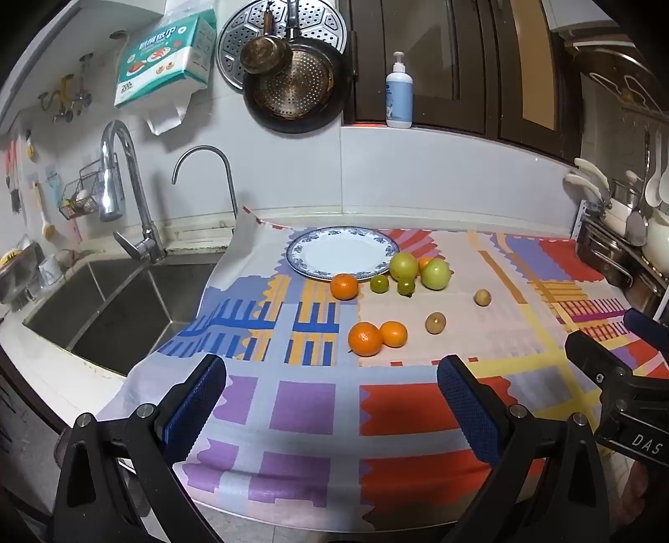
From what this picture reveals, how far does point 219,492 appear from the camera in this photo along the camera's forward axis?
0.15 meters

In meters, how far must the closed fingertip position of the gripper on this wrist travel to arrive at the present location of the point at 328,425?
0.14

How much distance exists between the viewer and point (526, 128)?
1.454 feet

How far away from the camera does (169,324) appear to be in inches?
24.74

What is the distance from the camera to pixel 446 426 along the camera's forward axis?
0.21 metres

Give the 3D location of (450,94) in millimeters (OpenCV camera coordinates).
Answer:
(293, -468, 453)

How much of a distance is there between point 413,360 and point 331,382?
0.10 m

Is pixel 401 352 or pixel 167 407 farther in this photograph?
pixel 401 352

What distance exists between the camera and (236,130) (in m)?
0.48

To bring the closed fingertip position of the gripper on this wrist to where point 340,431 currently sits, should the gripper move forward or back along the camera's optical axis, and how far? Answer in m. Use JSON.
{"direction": "forward", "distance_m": 0.083}

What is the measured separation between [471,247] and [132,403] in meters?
0.67

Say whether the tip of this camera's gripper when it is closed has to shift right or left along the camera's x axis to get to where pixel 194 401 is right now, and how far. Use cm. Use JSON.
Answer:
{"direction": "left", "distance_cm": 4.8}

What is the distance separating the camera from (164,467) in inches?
1.62

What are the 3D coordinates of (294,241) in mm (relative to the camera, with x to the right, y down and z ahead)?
(-76, -89, 530)

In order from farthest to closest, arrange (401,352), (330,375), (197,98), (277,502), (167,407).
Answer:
(197,98)
(401,352)
(330,375)
(277,502)
(167,407)

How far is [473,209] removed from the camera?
544mm

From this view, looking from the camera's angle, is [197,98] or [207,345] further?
[197,98]

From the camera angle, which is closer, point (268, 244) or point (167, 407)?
point (167, 407)

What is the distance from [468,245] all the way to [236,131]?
59.0 cm

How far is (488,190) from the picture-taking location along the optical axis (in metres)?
0.51

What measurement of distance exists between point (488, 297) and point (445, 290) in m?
0.07

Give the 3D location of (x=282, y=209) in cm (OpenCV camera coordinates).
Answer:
(-11.7, -17.8, 58.7)

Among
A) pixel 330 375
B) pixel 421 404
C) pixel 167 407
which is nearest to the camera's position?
pixel 167 407

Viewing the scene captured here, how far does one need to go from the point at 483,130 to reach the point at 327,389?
0.67 m

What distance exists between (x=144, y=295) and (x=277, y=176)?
455mm

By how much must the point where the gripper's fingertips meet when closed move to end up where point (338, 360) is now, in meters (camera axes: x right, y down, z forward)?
(0.008, 0.054, 0.160)

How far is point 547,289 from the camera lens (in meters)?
0.38
